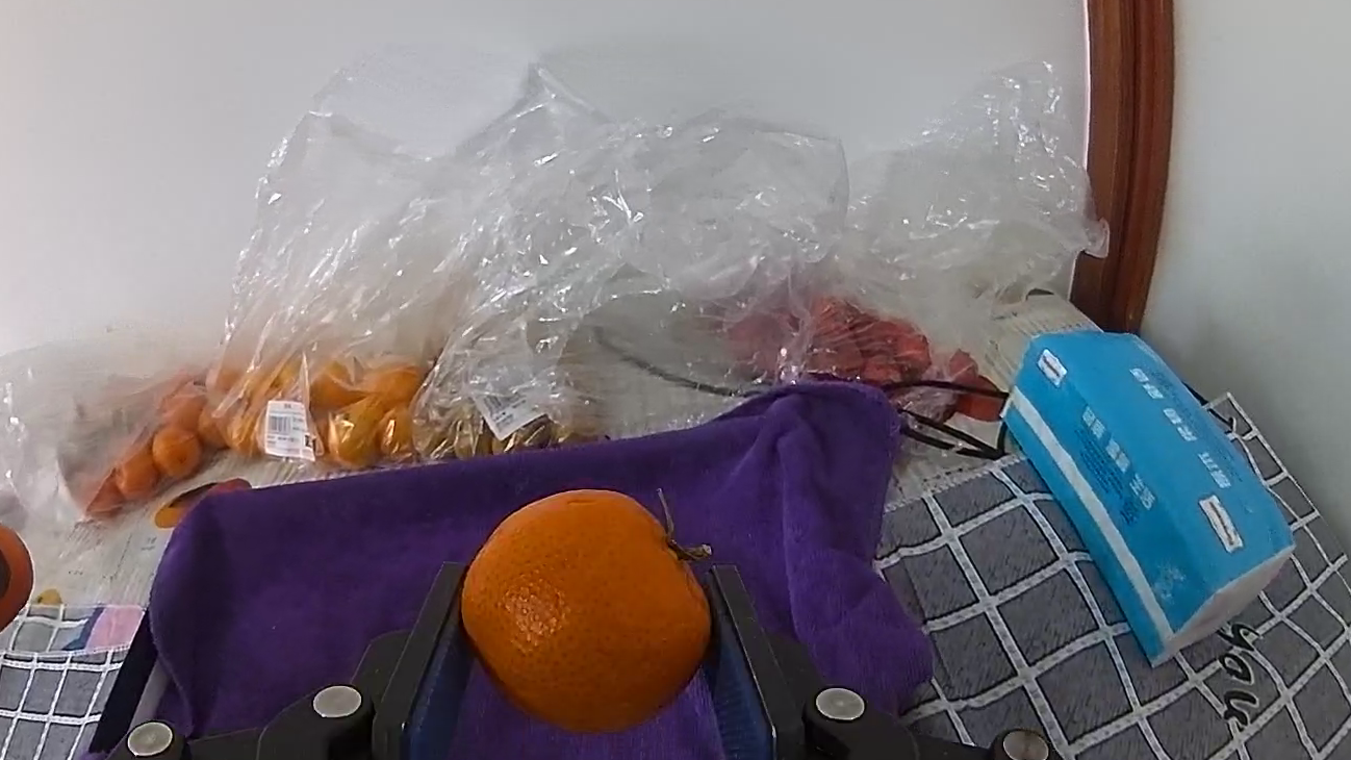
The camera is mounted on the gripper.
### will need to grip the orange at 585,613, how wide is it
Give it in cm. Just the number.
4.0

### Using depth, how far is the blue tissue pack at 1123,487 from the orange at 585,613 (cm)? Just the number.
23.9

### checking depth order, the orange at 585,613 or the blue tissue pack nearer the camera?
orange

